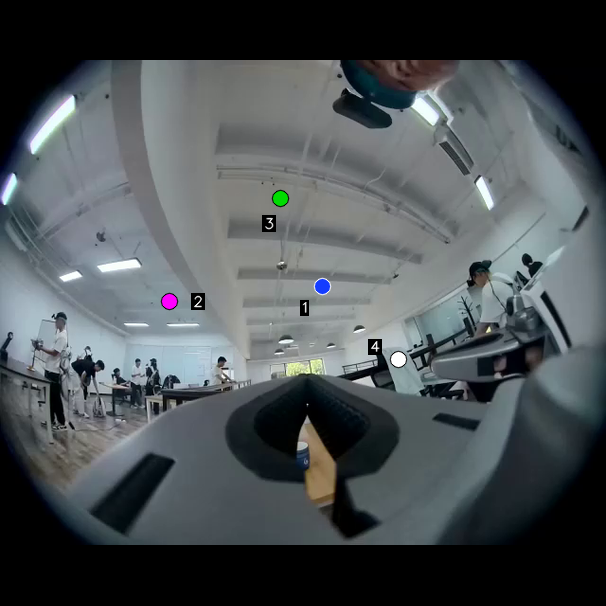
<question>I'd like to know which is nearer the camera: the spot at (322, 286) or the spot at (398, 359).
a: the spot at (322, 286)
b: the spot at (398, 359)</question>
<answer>b</answer>
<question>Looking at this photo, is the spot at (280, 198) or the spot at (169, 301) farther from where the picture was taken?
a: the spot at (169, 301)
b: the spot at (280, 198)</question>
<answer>a</answer>
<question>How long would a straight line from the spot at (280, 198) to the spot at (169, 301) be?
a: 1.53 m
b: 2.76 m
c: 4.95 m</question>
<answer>c</answer>
